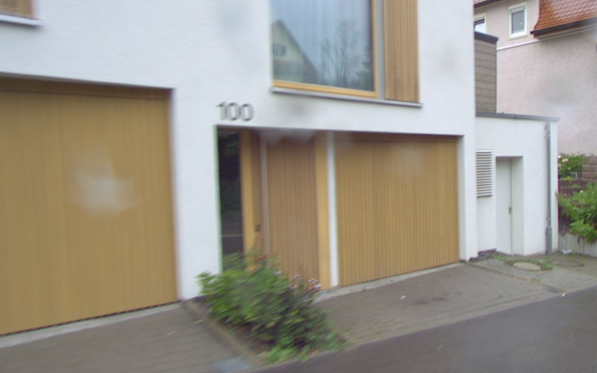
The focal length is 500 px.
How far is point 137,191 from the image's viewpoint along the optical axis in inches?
217

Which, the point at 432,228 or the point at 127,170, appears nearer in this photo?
the point at 127,170

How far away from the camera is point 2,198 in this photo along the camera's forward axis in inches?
192

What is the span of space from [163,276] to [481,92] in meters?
8.46

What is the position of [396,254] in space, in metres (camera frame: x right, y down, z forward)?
(1.63, 1.08, 8.07)

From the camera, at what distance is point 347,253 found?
755cm

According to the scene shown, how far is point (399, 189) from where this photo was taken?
8.12 metres

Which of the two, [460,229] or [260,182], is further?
[460,229]

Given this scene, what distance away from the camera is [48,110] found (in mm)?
5034

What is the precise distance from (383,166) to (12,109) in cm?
497

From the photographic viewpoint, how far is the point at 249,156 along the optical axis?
660 cm

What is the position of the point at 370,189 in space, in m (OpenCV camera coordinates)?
(1.14, 0.04, 7.79)

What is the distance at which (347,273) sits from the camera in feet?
24.8

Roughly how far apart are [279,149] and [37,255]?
10.3 feet

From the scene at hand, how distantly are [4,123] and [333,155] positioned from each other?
4.06 m

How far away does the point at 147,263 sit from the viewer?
5.52 m

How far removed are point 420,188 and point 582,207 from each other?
5681mm

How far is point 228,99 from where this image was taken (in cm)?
591

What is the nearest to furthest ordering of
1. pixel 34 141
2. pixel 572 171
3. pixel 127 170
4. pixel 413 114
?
1. pixel 34 141
2. pixel 127 170
3. pixel 413 114
4. pixel 572 171

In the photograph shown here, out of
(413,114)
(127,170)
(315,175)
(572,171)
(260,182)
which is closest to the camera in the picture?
(127,170)

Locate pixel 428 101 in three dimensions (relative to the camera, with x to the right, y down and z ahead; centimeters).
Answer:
(216, -136, 813)

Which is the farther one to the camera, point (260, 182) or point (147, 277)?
point (260, 182)

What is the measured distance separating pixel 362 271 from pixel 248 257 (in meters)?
2.53
